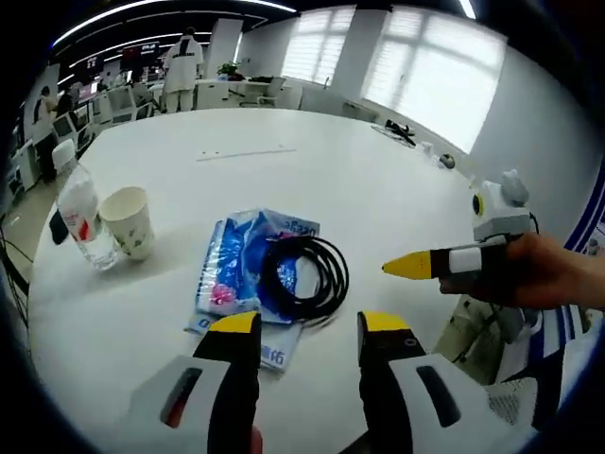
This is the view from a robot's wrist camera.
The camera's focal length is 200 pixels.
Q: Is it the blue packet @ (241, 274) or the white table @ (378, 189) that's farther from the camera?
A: white table
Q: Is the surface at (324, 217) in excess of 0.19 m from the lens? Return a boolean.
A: True
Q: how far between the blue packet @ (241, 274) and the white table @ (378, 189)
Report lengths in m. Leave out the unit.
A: 0.440
